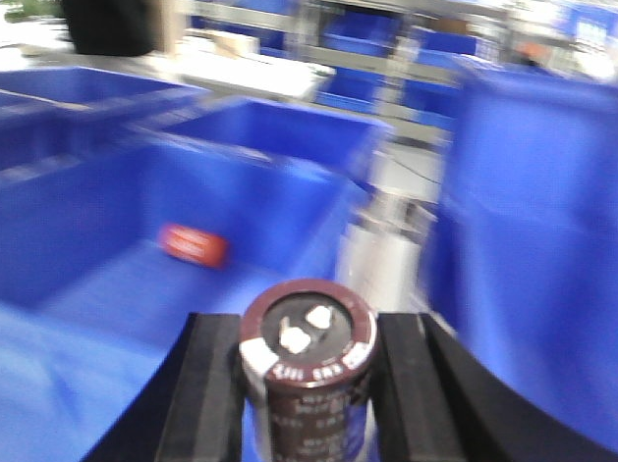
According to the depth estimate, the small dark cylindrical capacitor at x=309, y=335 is 10 centimeters from the camera.
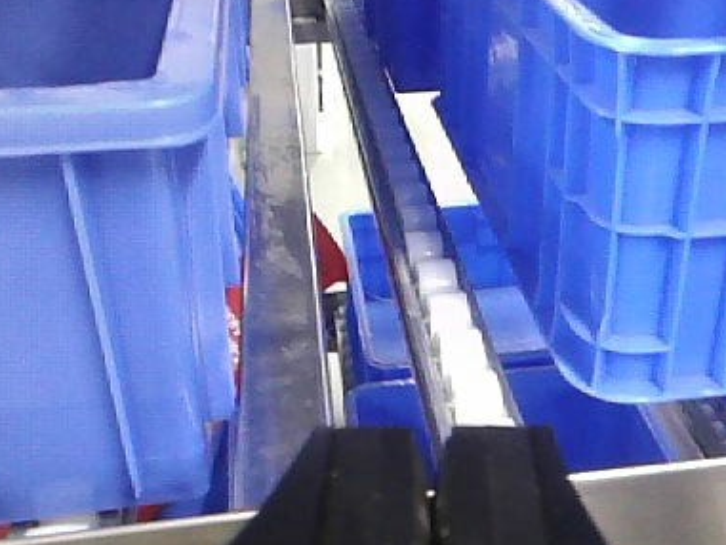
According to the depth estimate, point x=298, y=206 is 52 centimeters from the camera.
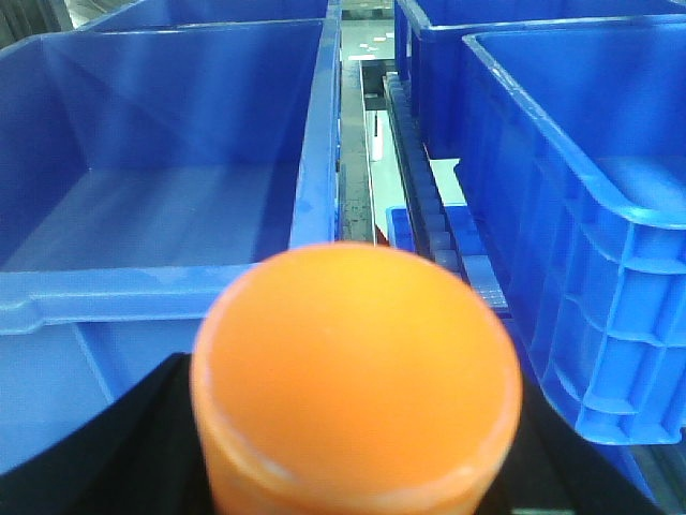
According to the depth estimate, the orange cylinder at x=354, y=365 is 7 centimeters from the camera.
